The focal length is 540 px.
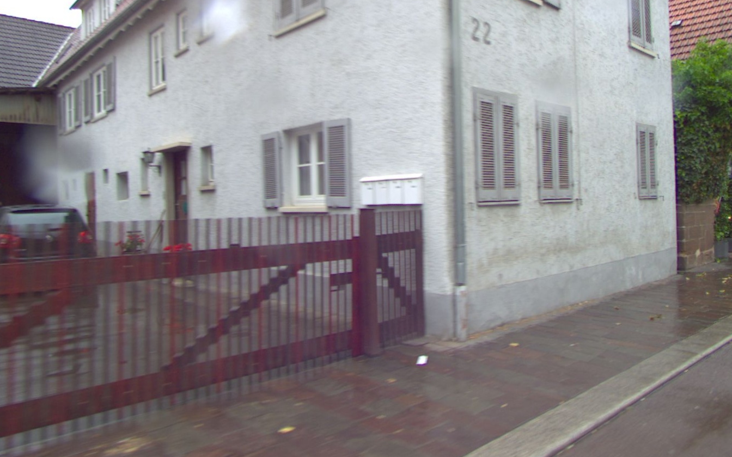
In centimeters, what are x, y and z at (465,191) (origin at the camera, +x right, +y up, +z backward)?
(106, 39, -581)

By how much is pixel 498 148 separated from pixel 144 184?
29.1ft

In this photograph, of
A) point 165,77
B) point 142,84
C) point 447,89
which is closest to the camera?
point 447,89

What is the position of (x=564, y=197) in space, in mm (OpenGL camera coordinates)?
(2631, 403, -7358)

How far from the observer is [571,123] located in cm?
749

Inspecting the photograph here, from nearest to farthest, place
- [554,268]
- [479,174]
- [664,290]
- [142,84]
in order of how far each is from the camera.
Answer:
[479,174] → [554,268] → [664,290] → [142,84]

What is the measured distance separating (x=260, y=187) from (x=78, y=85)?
35.3ft

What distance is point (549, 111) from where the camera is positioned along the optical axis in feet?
23.2

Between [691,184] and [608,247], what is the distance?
408 centimetres

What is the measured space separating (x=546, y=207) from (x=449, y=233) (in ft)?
6.58

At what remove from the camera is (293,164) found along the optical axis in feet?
25.9

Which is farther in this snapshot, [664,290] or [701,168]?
[701,168]

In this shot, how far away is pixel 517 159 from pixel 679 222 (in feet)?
19.1

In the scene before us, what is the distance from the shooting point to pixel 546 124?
7.03m

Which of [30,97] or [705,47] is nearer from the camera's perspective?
[705,47]

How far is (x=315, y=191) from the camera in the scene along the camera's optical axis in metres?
7.58

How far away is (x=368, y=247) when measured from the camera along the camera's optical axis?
5081 millimetres

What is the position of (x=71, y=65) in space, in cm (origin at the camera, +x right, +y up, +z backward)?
(-884, 469, -1543)

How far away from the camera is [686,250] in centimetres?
1126

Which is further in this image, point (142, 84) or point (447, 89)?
point (142, 84)

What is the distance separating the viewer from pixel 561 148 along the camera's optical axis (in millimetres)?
7305

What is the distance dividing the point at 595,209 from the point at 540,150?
1.69m

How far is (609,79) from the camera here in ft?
27.5
